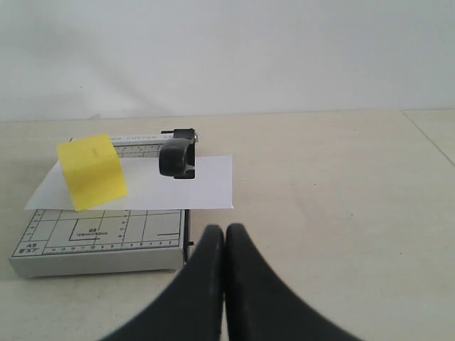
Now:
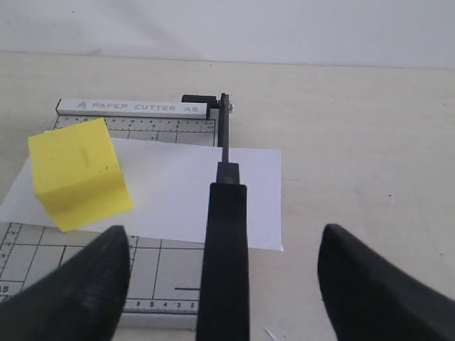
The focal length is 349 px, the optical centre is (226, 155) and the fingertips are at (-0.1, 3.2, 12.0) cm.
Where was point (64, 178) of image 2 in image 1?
[81, 162]
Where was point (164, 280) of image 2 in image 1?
[149, 231]
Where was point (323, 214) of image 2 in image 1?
[265, 195]
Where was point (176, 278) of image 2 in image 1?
[158, 229]
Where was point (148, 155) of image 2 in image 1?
[137, 166]
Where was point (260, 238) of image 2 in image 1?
[216, 203]
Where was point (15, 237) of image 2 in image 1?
[40, 217]
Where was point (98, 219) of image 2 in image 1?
[102, 202]
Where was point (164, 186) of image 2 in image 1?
[149, 181]
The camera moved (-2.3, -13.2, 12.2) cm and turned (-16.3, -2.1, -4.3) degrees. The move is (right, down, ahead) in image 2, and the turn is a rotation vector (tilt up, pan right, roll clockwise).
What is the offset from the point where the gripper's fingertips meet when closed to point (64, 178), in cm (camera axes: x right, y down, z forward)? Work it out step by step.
Same point in image 1: (81, 162)
Lens distortion: small
Corrected for the turn = (81, 162) rotated by (16.3, 2.1, 4.3) degrees = (94, 50)
Parallax in y = 50 - 178 = -128 px
Pixels from centre = 50 - 155 = -105 px
Depth = (focal length * move down - pixels from centre * move ahead) / parallax = (349 * (-13.2) - (-105) * 12.2) / (-128) = (-4606.8 - (-1281)) / (-128) = -3325.8 / (-128) = 26.0 cm
Right of the camera ≈ -11.9 cm
Down from the camera ≈ 1.7 cm
Offset = (right, down, depth) - fingertips = (-11.9, 1.7, 26.0) - (-0.1, 3.2, 12.0) = (-11.8, -1.5, 14.0) cm
Between the fingers? no
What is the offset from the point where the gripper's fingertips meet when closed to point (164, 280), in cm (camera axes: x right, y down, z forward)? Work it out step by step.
Same point in image 1: (149, 231)
Lens distortion: small
Corrected for the turn = (149, 231) rotated by (16.3, 2.1, 4.3) degrees = (162, 125)
Parallax in y = 125 - 280 = -155 px
Pixels from centre = 125 - 155 = -30 px
Depth = (focal length * move down - pixels from centre * move ahead) / parallax = (349 * (-13.2) - (-30) * 12.2) / (-155) = (-4606.8 - (-366)) / (-155) = -4240.8 / (-155) = 27.4 cm
Right of the camera = (x - centre x) * depth / focal length = (164 - 226) * 27.4 / 349 = -4.9 cm
Down from the camera = (y - centre y) * depth / focal length = (280 - 155) * 27.4 / 349 = 9.8 cm
Offset = (right, down, depth) - fingertips = (-4.9, 9.8, 27.4) - (-0.1, 3.2, 12.0) = (-4.8, 6.6, 15.4) cm
Between the fingers? no
